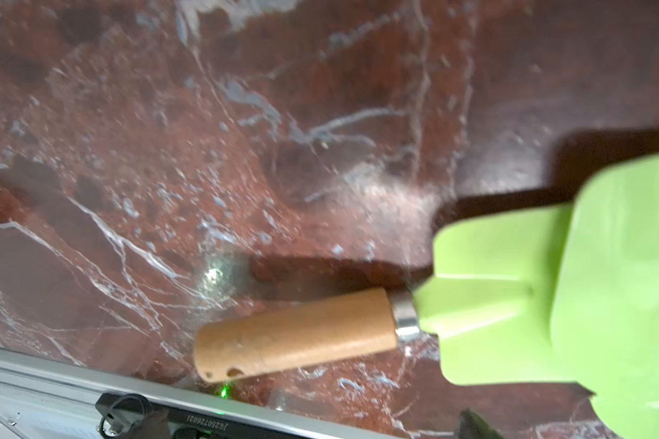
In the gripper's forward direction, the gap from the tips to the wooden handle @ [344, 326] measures 3 cm.
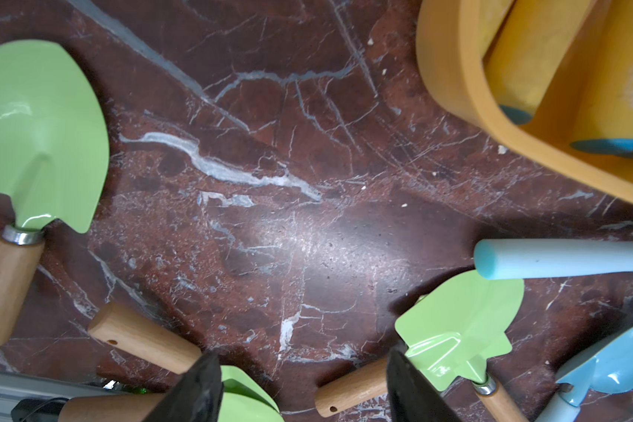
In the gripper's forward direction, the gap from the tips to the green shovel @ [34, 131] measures 9 cm.
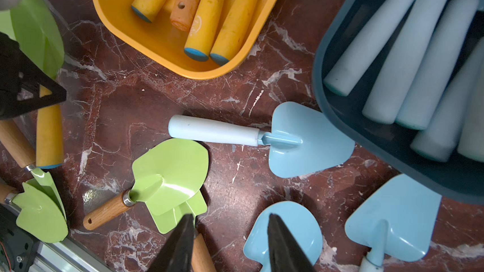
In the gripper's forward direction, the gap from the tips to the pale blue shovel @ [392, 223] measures 7 cm.
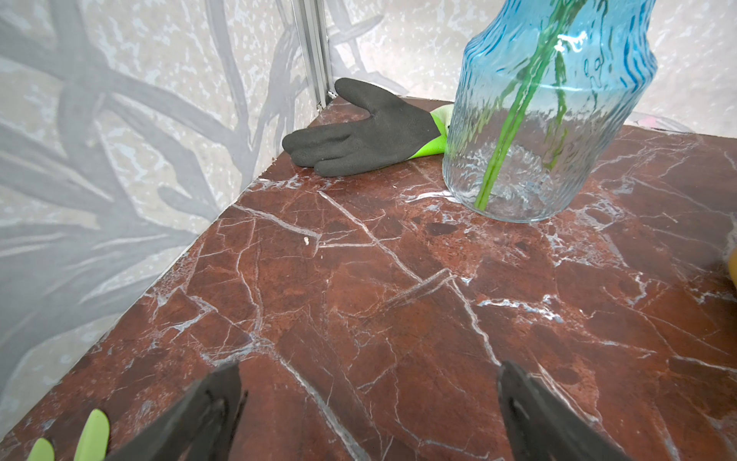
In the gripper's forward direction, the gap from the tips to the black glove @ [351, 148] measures 23 cm.
